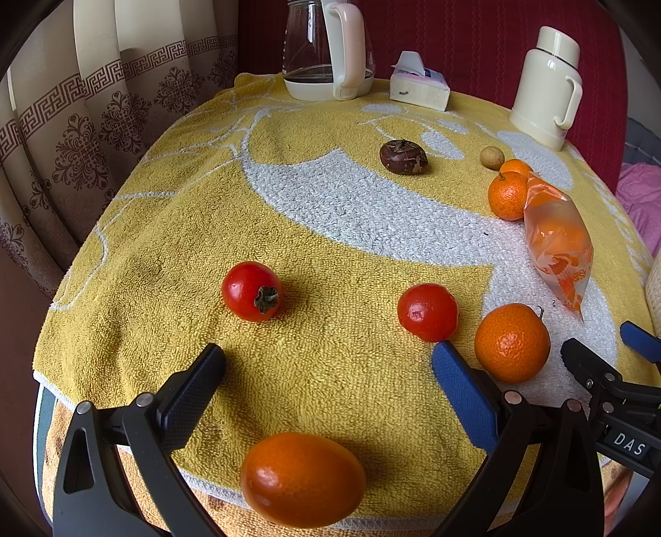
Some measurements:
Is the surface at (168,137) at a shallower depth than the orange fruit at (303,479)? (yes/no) no
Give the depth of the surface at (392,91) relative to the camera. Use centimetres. The depth is 31.1 cm.
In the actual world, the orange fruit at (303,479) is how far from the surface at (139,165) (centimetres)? It comes to 32.8 cm.
